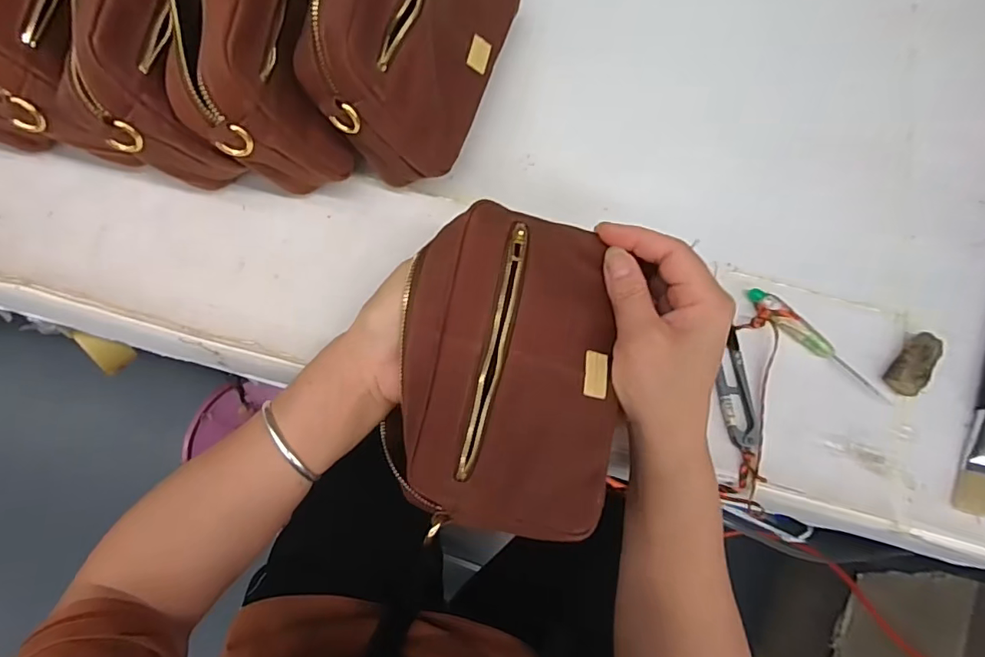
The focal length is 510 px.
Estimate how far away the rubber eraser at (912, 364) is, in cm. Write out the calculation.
Endpoints: (933, 334), (896, 394)
Physical span ≈ 5.0 cm
Apparent span = √((933 - 896)² + (394 - 334)²) = 70 px
Depth = focal length × physical span / apparent span = 510 × 5.0 / 70 = 36.4 cm
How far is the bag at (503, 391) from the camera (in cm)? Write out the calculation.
Endpoints: (503, 205), (503, 533)
Physical span ≈ 19.3 cm
Apparent span = 533 - 205 = 328 px
Depth = focal length × physical span / apparent span = 510 × 19.3 / 328 = 30.0 cm
